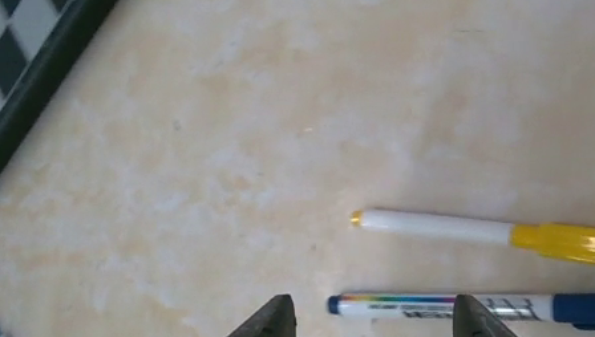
In this image, the depth of the spot at (21,207) is roughly 419 mm.
In this image, the depth of the spot at (25,325) is roughly 410 mm.
In this image, the depth of the spot at (205,206) is roughly 318 mm.
